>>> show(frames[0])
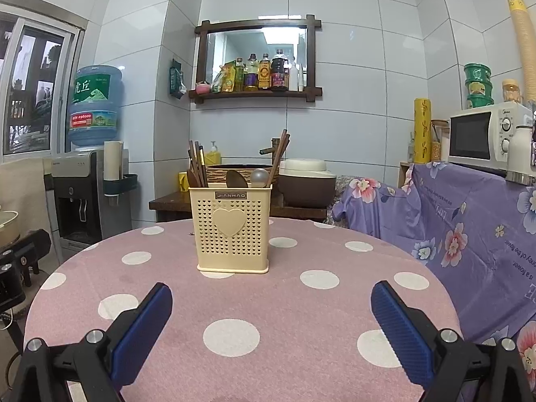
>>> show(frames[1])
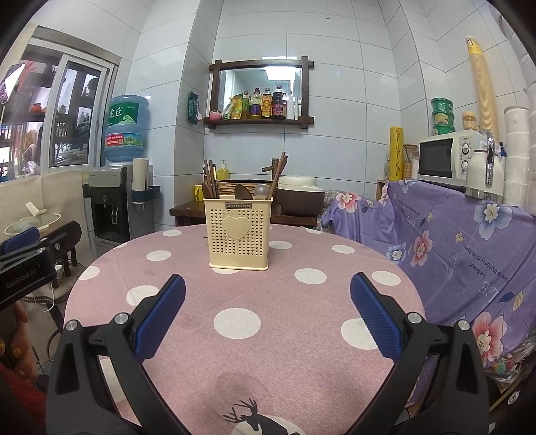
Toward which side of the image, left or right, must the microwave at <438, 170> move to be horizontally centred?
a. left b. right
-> a
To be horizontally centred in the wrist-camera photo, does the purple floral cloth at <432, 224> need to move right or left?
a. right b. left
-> b
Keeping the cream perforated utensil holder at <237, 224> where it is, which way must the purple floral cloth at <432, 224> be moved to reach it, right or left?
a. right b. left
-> b
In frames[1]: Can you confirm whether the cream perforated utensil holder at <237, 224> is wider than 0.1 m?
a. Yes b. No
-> a
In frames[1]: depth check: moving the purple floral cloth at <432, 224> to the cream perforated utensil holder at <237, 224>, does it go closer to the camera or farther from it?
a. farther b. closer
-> b
